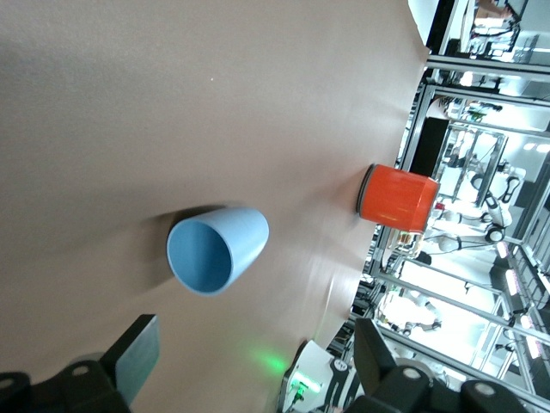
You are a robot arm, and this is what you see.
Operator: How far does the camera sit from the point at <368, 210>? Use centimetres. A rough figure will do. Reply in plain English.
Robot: Along the camera's viewing axis, the point at <368, 210> is 101 cm out.
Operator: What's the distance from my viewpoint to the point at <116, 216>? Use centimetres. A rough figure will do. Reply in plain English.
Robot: The point at <116, 216> lies at roughly 27 cm from the camera.
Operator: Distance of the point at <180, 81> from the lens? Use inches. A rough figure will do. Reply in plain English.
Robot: From the lens, the point at <180, 81> is about 11 in away.
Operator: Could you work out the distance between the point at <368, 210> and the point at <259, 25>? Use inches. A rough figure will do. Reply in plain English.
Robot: The vector from the point at <368, 210> to the point at <259, 25> has a length of 29 in.
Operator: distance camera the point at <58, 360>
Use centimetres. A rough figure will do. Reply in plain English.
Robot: The point at <58, 360> is at a depth of 27 cm.
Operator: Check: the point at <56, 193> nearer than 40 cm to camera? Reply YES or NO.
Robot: YES.
